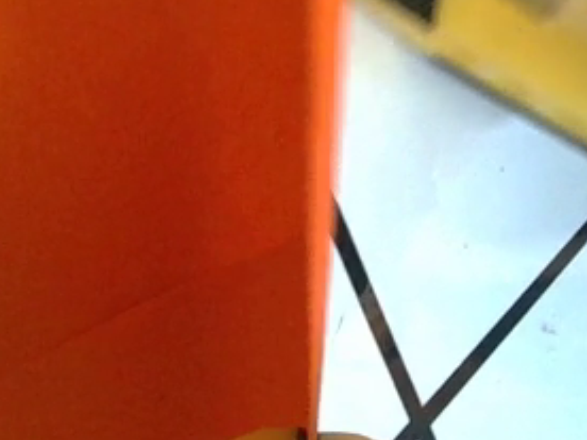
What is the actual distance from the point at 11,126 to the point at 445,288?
85mm

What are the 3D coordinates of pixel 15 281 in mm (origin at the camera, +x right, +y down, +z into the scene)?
(-32, 7, 99)

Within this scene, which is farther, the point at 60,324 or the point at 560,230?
the point at 560,230

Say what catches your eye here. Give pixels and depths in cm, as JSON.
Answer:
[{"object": "orange paper", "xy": [47, 37], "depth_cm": 9.9}]

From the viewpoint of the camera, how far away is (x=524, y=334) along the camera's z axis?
0.552 ft

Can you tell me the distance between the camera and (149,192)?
0.109 metres

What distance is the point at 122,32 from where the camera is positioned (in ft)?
0.345

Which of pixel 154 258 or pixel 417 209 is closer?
pixel 154 258

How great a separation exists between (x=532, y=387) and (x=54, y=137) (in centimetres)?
11.2

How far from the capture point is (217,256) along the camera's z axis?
0.117 meters

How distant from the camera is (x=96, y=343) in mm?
106

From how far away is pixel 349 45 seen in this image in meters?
0.137

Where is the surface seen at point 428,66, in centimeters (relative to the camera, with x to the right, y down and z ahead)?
(2.4, -2.8, 15.1)

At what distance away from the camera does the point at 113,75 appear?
0.105m

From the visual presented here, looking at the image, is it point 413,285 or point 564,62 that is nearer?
point 564,62

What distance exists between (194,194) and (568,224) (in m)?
0.099

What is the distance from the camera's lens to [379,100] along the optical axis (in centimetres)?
14.2
